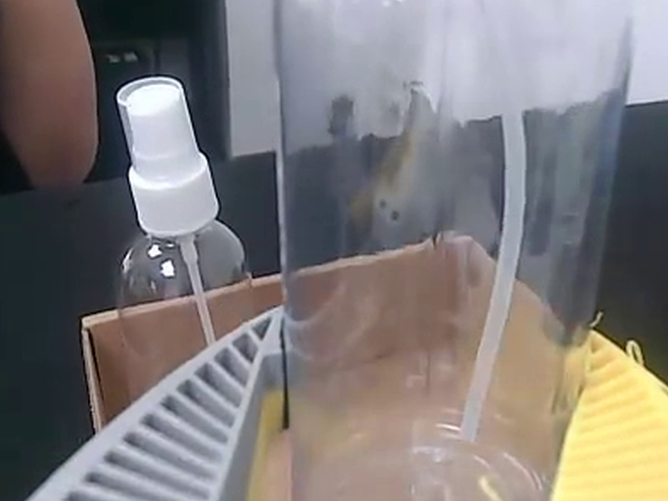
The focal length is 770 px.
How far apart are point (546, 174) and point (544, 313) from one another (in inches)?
0.73

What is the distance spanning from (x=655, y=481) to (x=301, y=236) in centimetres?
5.2

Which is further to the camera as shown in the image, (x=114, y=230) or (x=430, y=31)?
(x=114, y=230)

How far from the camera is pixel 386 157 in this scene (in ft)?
0.293

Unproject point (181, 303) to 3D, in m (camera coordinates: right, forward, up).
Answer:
(-0.045, 0.233, -0.015)

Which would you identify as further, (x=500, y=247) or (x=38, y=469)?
(x=38, y=469)

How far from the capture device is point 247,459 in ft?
0.343

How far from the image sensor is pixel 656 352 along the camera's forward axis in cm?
36.1

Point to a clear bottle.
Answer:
(446, 129)

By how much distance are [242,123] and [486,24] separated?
200.9 cm

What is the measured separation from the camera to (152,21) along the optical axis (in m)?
1.745

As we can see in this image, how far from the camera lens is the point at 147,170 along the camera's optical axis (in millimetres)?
213

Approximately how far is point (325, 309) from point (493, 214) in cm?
2.7

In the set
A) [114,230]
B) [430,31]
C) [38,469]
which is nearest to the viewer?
[430,31]

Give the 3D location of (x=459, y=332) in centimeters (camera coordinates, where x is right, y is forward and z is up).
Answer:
(1.6, 9.7, -1.0)

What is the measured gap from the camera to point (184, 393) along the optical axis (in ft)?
0.356

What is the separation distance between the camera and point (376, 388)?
0.340 ft

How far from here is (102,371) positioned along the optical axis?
0.916 feet
